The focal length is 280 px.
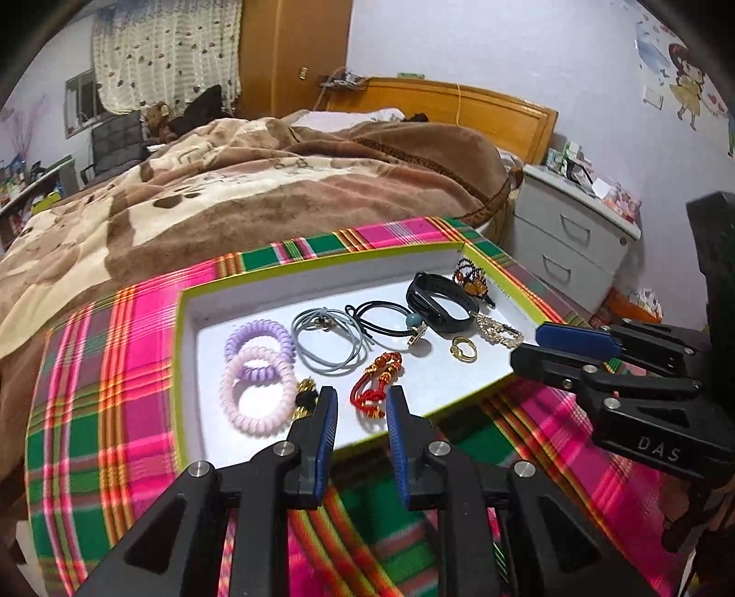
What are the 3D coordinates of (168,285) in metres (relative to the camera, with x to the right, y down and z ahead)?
(-0.204, -0.037, 0.242)

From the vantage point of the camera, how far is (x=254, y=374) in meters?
0.176

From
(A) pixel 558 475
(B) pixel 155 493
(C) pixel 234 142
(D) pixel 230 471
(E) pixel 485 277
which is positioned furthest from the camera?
(C) pixel 234 142

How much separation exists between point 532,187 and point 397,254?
27.24 inches

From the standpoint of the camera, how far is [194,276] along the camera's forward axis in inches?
10.00

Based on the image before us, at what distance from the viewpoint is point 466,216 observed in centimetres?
63.9

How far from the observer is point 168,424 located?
5.77 inches

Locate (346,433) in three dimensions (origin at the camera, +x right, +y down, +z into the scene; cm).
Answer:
(-1.1, 6.8, 16.1)

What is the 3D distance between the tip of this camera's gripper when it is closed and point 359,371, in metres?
0.064

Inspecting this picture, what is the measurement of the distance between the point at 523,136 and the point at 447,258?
1057 millimetres

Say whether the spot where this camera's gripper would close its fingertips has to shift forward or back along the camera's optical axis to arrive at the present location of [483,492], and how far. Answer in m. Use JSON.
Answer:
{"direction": "back", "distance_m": 0.072}

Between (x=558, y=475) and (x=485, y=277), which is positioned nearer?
(x=558, y=475)

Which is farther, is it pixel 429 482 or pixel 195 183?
pixel 195 183

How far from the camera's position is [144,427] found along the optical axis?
5.51 inches

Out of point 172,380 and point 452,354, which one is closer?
point 172,380

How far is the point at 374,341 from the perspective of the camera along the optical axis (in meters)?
0.214

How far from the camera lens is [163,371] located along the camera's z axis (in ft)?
0.571

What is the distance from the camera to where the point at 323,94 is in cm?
143.7

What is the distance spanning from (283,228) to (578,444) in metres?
0.496

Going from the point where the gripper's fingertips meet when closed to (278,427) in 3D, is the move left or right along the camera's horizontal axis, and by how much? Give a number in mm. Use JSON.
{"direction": "left", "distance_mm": 52}

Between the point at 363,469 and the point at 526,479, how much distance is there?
10.7 cm

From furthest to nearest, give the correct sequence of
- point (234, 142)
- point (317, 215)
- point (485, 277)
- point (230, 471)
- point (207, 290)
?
point (234, 142)
point (317, 215)
point (485, 277)
point (207, 290)
point (230, 471)

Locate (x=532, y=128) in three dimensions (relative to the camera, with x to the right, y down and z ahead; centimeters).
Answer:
(68.7, -78.8, 80.1)

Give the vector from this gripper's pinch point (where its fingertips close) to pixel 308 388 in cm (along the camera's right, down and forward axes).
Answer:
(-3.3, 0.6, 3.5)

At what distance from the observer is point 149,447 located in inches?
5.15

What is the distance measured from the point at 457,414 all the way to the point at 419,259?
0.159 m

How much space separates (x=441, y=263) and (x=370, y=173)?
593 mm
